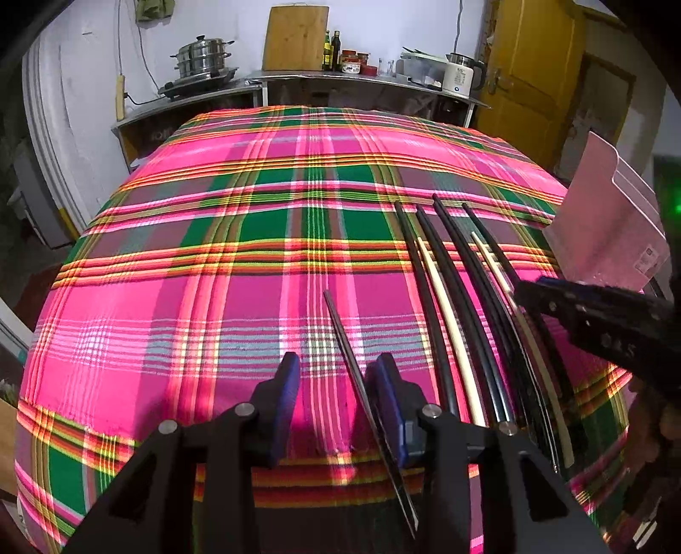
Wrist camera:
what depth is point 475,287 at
16.3 cm
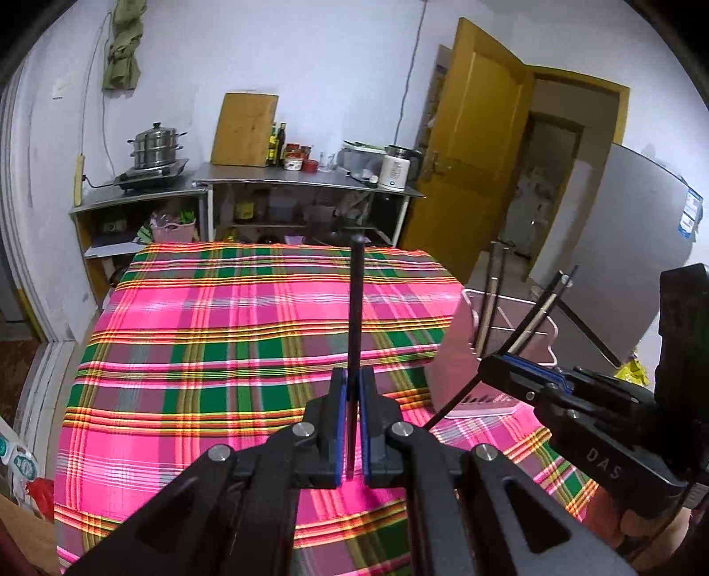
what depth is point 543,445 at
29.0 cm
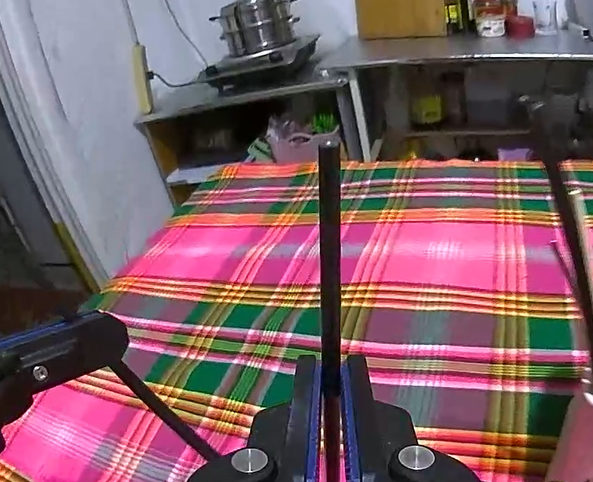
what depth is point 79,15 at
116.7 cm
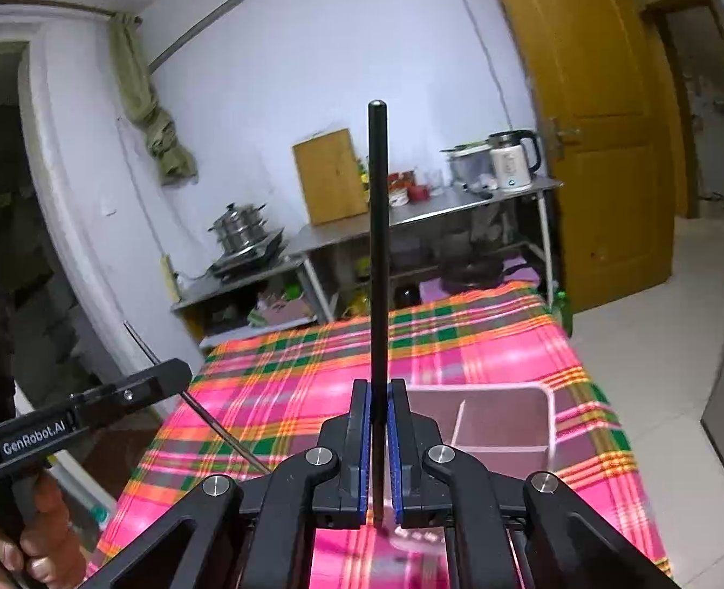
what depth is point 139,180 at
130.9 cm
